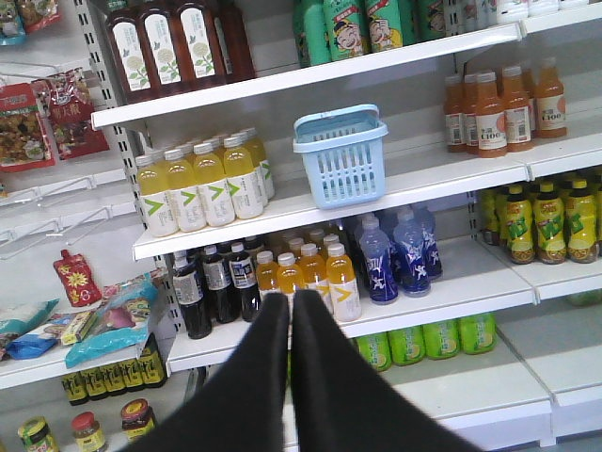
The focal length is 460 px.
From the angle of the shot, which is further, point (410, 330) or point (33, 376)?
point (410, 330)

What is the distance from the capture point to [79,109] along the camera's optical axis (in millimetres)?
1218

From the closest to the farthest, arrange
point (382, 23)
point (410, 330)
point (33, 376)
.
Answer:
1. point (382, 23)
2. point (33, 376)
3. point (410, 330)

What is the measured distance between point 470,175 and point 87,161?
39.79 inches

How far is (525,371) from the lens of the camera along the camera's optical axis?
1193 mm

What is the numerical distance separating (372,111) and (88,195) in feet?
2.790

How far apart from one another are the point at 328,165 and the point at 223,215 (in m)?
0.258

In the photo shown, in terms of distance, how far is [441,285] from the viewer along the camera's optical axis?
3.865 ft

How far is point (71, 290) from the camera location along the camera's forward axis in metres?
1.384

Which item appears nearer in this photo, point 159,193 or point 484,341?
point 159,193

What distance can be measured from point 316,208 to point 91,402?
98.4cm

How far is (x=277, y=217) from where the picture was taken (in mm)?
1019

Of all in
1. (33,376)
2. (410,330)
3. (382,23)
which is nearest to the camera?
(382,23)

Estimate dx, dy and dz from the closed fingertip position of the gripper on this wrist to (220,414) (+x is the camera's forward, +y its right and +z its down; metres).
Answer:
(-0.055, -0.010, -0.001)

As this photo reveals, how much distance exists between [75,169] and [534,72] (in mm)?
1249

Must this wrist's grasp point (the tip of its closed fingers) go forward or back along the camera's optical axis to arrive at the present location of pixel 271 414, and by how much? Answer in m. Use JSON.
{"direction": "back", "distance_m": 0.054}

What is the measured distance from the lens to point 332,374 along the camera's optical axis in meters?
0.078

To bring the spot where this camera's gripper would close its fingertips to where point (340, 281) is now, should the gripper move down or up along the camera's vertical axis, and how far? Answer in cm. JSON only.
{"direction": "down", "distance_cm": 14.0}

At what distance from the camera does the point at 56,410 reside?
1425 mm

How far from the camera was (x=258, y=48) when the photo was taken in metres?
1.244

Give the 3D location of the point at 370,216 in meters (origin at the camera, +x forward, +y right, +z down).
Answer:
(1.110, 0.192, 0.020)

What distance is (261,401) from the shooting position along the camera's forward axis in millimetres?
70

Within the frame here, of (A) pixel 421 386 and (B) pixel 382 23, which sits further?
(A) pixel 421 386

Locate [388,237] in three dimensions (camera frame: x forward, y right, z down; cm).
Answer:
(112.7, 23.8, 7.3)

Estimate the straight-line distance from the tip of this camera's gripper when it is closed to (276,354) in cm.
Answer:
3.6

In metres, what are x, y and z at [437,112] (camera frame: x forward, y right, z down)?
(1.309, 0.416, -0.268)

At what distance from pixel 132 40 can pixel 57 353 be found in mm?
752
